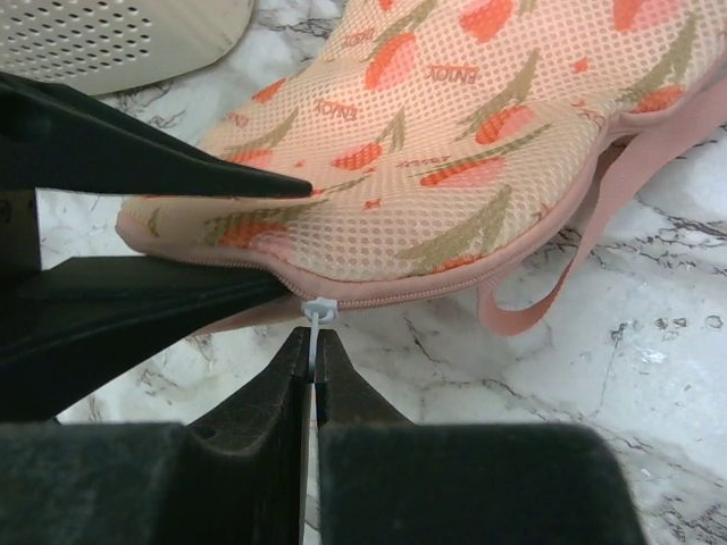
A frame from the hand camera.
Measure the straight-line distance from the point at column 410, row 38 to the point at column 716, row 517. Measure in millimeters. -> 232 millimeters.
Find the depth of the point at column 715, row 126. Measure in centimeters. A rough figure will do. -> 22 centimeters.
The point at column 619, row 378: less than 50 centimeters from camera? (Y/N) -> Y.
